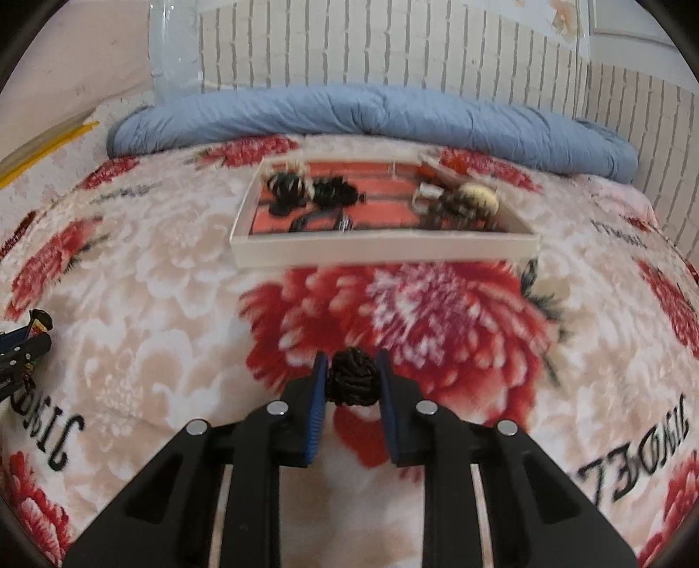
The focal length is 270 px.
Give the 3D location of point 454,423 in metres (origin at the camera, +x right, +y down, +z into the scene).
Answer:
(0.030, 0.040, 0.067)

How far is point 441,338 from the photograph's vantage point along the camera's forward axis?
0.189 metres

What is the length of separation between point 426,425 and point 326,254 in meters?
0.183

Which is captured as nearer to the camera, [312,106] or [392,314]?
[392,314]

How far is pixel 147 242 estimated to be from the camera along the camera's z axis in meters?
0.260

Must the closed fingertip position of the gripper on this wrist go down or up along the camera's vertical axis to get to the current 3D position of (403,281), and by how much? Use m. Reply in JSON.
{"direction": "up", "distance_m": 0.041}

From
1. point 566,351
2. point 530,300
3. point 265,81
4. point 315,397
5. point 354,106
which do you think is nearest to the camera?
point 315,397

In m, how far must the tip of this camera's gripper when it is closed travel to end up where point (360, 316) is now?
0.071

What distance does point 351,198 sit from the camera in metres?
0.318

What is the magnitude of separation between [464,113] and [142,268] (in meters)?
0.813

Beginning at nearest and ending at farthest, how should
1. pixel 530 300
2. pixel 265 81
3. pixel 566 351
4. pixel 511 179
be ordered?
pixel 566 351 → pixel 530 300 → pixel 511 179 → pixel 265 81

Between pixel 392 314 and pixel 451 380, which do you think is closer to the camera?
pixel 451 380

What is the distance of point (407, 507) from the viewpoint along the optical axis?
0.104 metres

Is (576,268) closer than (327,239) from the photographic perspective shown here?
No

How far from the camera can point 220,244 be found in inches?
10.27

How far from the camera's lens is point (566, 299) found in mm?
223

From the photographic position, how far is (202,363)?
16.1 centimetres

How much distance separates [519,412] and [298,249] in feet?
0.705

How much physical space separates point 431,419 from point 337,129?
73.7cm

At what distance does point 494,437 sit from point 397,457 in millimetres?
29

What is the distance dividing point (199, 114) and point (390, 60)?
2.464ft

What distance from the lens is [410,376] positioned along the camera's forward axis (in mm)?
167

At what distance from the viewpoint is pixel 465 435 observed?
6.1 centimetres

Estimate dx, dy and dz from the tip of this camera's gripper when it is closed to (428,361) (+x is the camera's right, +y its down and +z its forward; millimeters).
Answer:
(53, 15, 46)

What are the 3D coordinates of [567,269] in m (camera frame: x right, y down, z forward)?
(0.274, -0.021, 0.259)

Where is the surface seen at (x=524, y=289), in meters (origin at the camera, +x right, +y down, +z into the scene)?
(0.181, 0.003, 0.238)

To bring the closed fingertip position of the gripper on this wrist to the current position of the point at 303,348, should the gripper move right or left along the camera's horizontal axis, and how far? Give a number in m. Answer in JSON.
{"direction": "left", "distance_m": 0.033}
